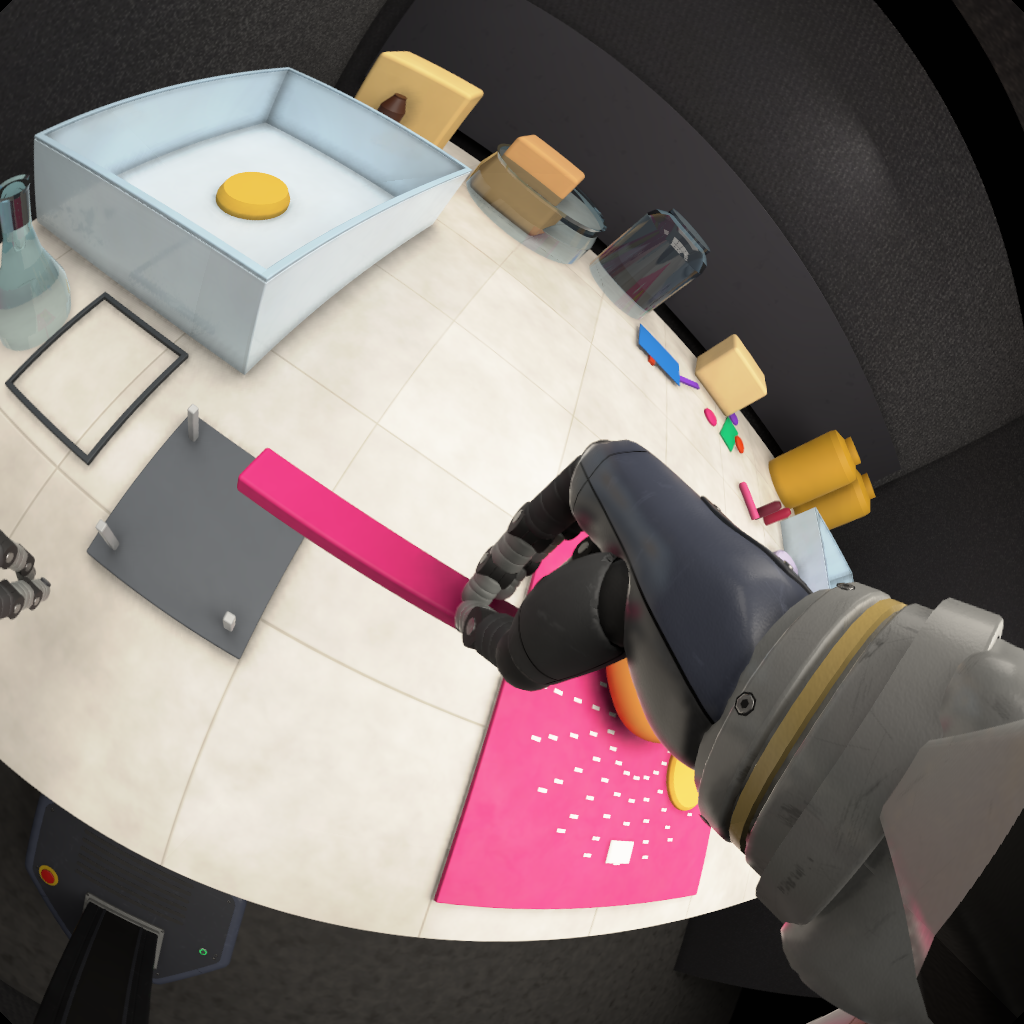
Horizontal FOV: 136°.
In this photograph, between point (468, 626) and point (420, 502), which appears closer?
point (468, 626)

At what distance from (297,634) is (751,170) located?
1929mm

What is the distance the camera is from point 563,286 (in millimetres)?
1061

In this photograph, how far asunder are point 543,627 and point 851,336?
7.208ft

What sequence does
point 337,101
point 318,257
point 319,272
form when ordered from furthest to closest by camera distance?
point 337,101 → point 319,272 → point 318,257

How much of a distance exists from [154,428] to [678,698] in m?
0.546

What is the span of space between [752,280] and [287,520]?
1.863 m

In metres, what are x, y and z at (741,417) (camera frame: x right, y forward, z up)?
(0.987, 1.647, 0.407)

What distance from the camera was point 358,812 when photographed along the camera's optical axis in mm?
364

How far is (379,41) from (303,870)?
2.361m

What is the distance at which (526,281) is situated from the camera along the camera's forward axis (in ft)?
3.123

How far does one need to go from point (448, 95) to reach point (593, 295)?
0.717 meters

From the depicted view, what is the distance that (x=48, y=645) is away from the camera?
22.7 centimetres

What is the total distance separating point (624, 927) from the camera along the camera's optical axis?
1.539 ft

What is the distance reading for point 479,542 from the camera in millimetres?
596

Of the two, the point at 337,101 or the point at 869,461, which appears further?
the point at 869,461

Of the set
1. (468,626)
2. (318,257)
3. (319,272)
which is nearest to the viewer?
(468,626)

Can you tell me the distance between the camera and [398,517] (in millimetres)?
533

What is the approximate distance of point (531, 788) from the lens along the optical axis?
0.483m

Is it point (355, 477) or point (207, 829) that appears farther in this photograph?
point (355, 477)

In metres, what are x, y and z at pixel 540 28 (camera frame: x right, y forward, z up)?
(0.098, 0.800, 1.660)

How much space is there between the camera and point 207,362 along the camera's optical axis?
430 mm

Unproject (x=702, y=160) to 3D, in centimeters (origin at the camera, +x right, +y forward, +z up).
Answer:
(68.2, 107.4, 125.8)
